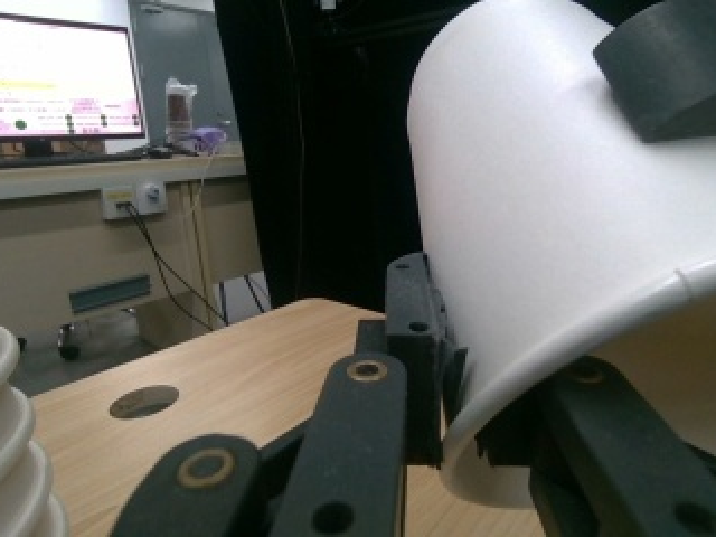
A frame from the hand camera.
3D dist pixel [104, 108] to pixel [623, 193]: 189 centimetres
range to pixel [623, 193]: 7 centimetres
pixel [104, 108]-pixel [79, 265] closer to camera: pixel [79, 265]
